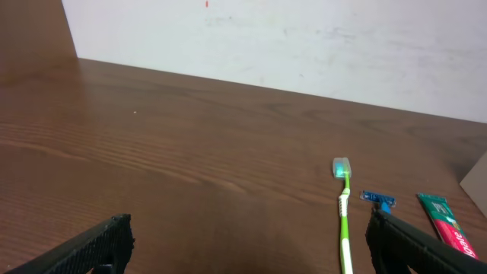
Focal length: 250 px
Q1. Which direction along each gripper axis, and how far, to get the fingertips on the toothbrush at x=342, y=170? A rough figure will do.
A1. Right by 6 inches, then down by 5 inches, then forward by 9 inches.

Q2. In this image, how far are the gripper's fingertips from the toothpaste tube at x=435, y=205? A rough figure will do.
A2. 13 inches.

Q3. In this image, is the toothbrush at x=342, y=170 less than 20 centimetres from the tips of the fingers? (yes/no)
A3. No.

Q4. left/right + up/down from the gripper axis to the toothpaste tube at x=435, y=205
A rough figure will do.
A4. Right by 10 inches, then down by 6 inches.

